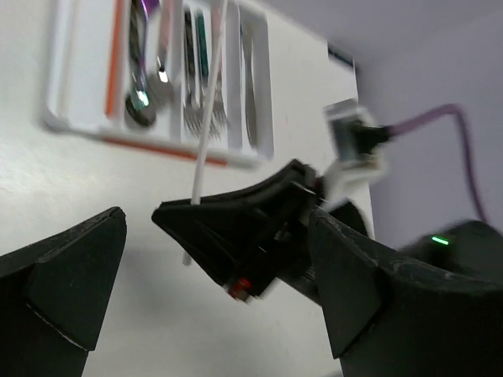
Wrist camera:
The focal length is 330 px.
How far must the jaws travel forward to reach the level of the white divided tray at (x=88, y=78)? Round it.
27cm or so.
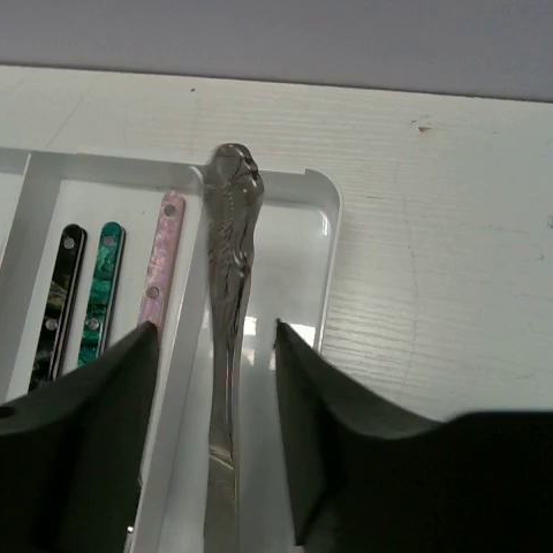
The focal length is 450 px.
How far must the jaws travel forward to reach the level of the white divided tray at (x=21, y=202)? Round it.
10cm or so.
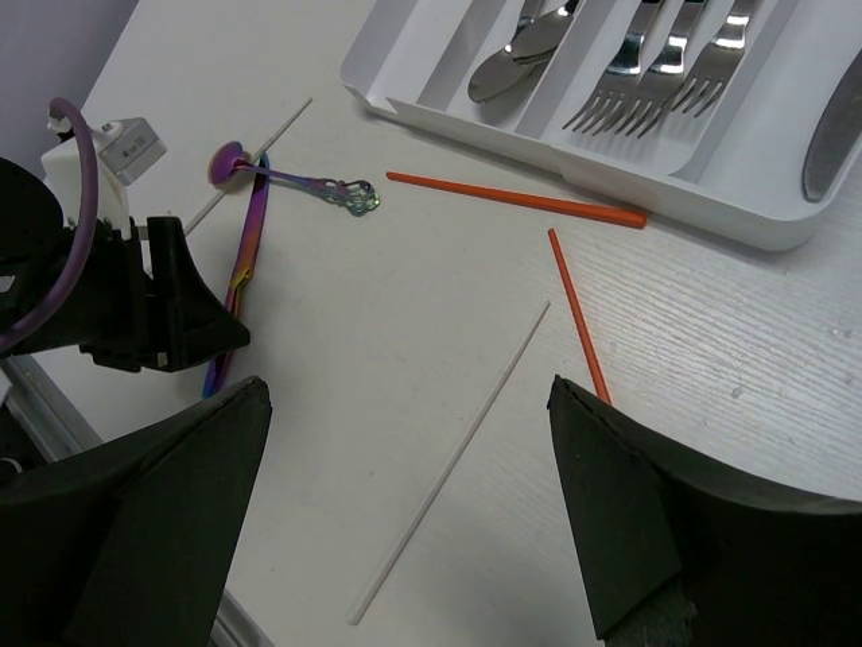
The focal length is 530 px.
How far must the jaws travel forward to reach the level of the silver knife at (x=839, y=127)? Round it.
17cm or so.
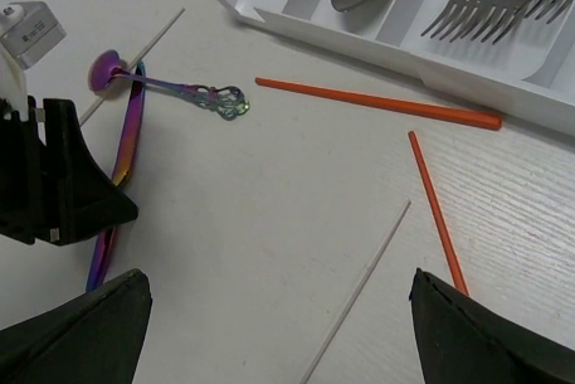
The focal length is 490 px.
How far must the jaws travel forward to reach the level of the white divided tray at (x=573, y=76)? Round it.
17cm or so.
